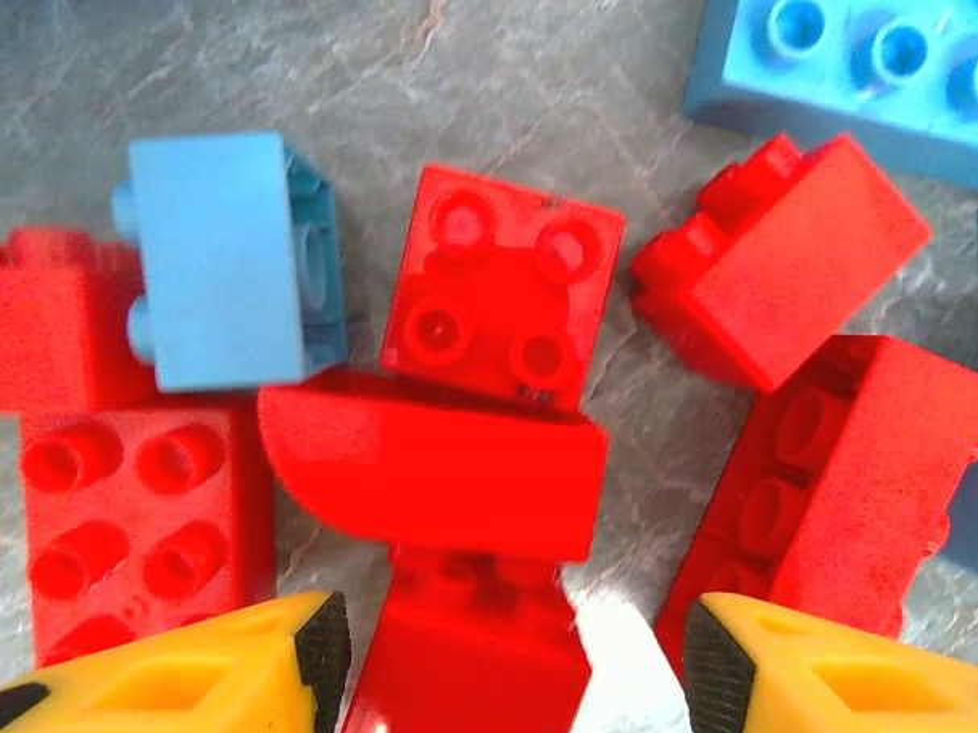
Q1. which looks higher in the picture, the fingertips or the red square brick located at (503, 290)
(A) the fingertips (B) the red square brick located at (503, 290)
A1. (B)

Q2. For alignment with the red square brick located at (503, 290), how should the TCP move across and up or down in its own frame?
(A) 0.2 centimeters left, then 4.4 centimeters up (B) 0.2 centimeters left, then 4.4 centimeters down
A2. (A)

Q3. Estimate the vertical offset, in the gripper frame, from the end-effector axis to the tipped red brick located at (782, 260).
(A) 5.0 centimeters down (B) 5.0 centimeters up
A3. (B)

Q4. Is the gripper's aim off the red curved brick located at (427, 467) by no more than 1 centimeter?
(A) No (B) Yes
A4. (A)

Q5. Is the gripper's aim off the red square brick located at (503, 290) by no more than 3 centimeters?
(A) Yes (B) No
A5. (B)

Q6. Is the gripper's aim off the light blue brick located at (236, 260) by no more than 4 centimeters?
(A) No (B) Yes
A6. (A)

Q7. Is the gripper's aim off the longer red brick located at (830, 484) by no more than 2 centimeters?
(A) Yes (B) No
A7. (B)

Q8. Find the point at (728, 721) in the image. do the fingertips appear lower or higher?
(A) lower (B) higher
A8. (B)

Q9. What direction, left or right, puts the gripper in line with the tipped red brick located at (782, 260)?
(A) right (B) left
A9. (A)

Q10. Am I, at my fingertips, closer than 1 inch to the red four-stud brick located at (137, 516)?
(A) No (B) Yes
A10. (A)

